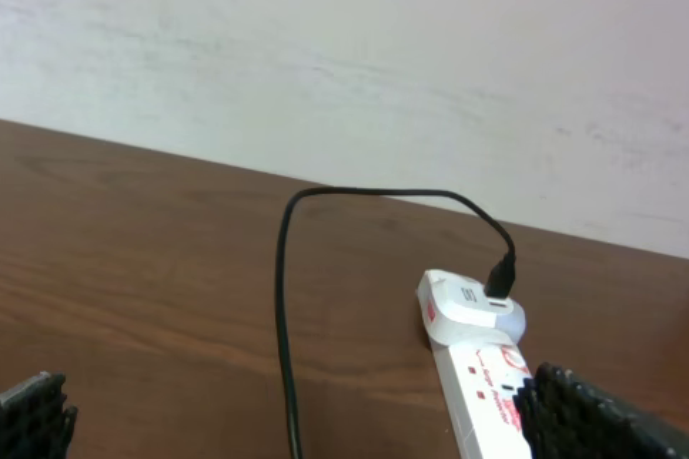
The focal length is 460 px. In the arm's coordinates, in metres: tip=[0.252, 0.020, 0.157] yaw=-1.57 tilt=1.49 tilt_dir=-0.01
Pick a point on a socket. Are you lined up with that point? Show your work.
Socket: pixel (481, 398)
Spot straight below the gripper: below the image
Error right in the image ≈ 0.151 m
Error up in the image ≈ 0.152 m
Image right, in the arm's axes = (cos(yaw), sin(yaw)) = (cos(-1.57), sin(-1.57)) = (0.001, -1.000)
Image up, in the arm's axes = (-sin(yaw), cos(yaw)) = (1.000, 0.001)
Move = error right × image right + error up × image up = 0.151 × (0.001, -1.000) + 0.152 × (1.000, 0.001) = (0.152, -0.151) m
Target = tip + move = (0.252, 0.020) + (0.152, -0.151) = (0.404, -0.131) m
Distance to move = √(0.152² + (-0.151)²) = 0.214 m
Lined up (within 0.02 m)? 0.214 ≥ 0.02, so no
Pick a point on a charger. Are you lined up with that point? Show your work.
Charger: pixel (284, 320)
Spot straight below the gripper: below the image
Error right in the image ≈ 0.021 m
Error up in the image ≈ 0.225 m
Image right, in the arm's axes = (cos(yaw), sin(yaw)) = (cos(-1.57), sin(-1.57)) = (0.001, -1.000)
Image up, in the arm's axes = (-sin(yaw), cos(yaw)) = (1.000, 0.001)
Move = error right × image right + error up × image up = 0.021 × (0.001, -1.000) + 0.225 × (1.000, 0.001) = (0.225, -0.021) m
Target = tip + move = (0.252, 0.020) + (0.225, -0.021) = (0.477, -0.001) m
Distance to move = √(0.225² + (-0.021)²) = 0.226 m
Lined up (within 0.02 m)? 0.226 ≥ 0.02, so no
